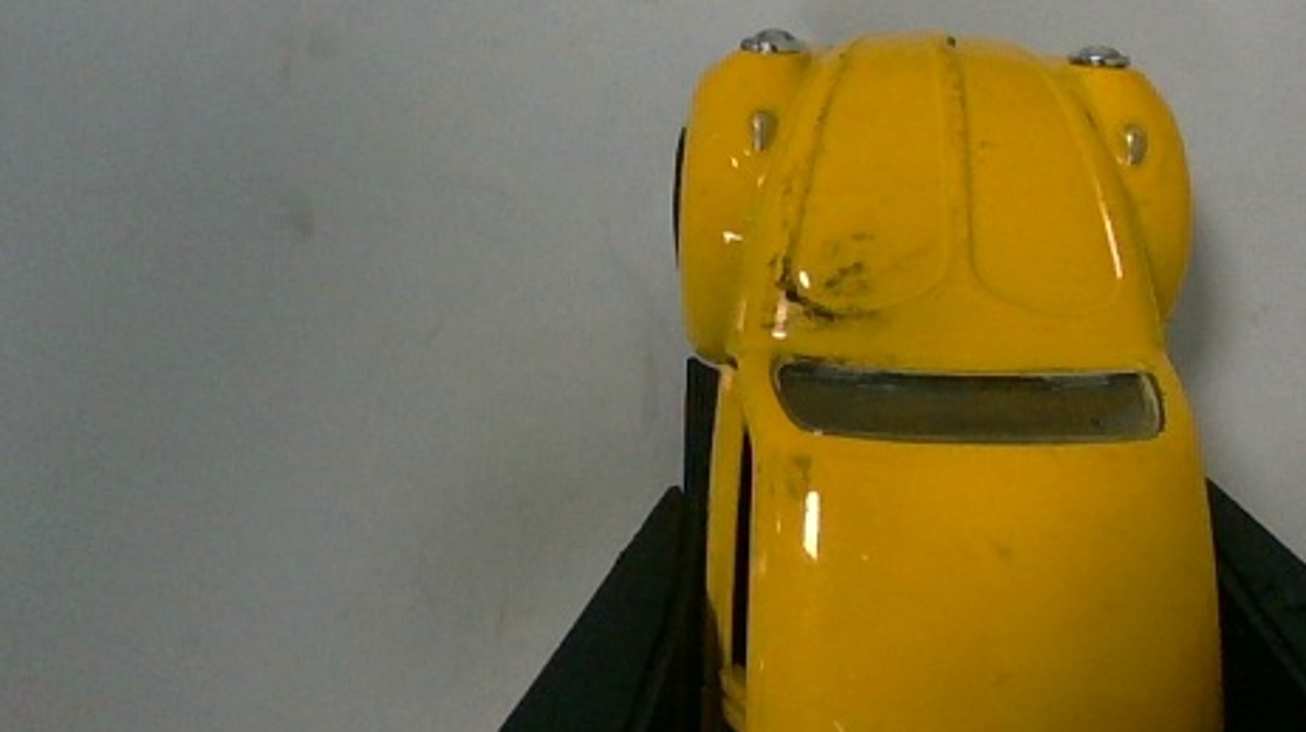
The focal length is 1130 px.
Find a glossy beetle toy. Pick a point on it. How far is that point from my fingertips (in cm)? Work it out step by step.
Where the fingertips would meet: pixel (878, 506), depth ≈ 10.0 cm
Glossy beetle toy: pixel (959, 411), depth ≈ 8.3 cm
Forward = object depth - fingertip depth = 8.3 - 10.0 = -1.7 cm
Right of the fingertips ≈ 0.5 cm
Down from the fingertips ≈ -1.1 cm
Distance = sqrt(forward^2 + right^2 + down^2) = sqrt((-1.7)^2 + 0.5^2 + (-1.1)^2) = 2.1 cm
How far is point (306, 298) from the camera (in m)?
0.125
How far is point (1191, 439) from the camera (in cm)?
8.4
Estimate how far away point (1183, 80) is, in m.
0.140
